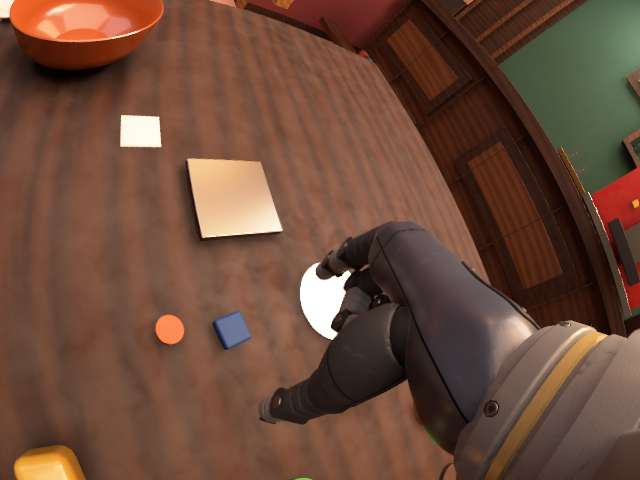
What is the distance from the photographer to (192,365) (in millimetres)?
243

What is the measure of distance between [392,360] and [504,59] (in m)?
2.729

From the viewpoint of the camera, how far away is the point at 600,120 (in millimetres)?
1371

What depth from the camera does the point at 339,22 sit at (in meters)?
2.608

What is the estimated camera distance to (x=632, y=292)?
885 mm

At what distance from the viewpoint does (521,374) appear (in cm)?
5.2

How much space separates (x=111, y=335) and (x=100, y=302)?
0.100ft

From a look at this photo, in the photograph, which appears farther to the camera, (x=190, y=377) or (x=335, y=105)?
(x=335, y=105)

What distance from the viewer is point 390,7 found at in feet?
8.314

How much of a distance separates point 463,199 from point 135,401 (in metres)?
1.792

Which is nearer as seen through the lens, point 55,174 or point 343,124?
point 55,174

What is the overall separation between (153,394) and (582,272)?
174.3 cm

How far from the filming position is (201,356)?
25.2 centimetres

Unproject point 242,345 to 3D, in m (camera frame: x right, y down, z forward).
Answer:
(-0.076, 0.103, 0.281)

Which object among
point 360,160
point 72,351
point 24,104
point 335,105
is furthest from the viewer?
point 335,105

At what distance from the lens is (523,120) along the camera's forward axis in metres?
1.243

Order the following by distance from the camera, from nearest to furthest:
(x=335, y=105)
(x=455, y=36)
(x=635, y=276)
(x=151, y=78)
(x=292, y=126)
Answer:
(x=151, y=78) → (x=292, y=126) → (x=335, y=105) → (x=635, y=276) → (x=455, y=36)

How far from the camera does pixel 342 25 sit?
265.8cm

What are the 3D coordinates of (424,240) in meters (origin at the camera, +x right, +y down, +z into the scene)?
(0.042, 0.000, 0.117)

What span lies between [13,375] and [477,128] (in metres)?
1.946

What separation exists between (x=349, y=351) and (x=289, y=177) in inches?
13.63

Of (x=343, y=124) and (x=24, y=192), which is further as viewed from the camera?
(x=343, y=124)

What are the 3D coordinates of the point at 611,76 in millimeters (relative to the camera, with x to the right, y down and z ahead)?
(2053, -1152, 1217)
